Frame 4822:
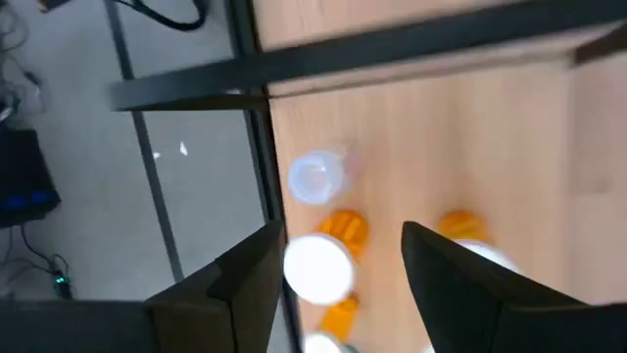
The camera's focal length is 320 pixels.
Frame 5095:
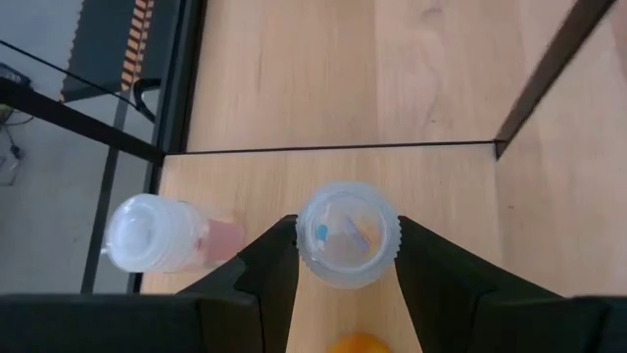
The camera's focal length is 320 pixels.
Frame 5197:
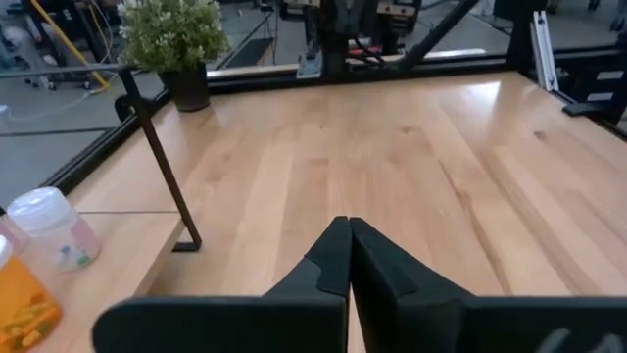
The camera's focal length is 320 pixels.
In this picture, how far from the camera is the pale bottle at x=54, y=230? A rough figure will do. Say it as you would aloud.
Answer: Two hundred twenty-seven millimetres
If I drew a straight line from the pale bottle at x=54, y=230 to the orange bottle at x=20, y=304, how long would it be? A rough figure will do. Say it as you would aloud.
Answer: Fifty-five millimetres
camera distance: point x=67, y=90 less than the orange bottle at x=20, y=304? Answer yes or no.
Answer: No
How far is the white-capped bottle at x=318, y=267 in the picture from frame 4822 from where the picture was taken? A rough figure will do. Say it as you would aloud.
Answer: One hundred eighty-six millimetres
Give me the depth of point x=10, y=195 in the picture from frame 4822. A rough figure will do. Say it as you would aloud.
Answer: One thousand five hundred eighty-six millimetres
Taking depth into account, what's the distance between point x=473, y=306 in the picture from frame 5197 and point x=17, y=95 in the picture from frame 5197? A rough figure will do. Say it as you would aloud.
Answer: Five thousand twenty-three millimetres
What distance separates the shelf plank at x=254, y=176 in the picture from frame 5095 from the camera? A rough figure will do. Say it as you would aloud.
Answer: One hundred eighty-five millimetres
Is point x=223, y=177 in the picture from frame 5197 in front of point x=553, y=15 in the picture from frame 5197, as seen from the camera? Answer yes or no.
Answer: Yes
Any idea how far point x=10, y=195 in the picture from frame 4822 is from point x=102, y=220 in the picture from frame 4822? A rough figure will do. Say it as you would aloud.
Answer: Four hundred twenty-four millimetres
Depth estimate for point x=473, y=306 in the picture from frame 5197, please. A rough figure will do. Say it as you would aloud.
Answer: Thirty-five millimetres
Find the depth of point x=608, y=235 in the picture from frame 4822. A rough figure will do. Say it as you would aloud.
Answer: Two hundred twenty-one millimetres
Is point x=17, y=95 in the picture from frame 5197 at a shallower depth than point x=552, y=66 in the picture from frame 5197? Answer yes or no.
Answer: No
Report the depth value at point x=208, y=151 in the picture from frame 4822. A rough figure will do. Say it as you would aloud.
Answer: One thousand three hundred forty-three millimetres
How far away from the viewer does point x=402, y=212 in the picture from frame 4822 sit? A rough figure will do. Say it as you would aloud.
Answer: Two hundred twenty-six millimetres
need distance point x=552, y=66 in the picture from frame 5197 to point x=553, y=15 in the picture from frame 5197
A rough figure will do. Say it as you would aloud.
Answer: Four thousand eight hundred thirteen millimetres
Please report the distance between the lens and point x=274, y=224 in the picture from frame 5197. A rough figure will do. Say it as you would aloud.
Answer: Three hundred thirty-six millimetres
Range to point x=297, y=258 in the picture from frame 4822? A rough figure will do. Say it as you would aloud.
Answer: One hundred eighty-nine millimetres
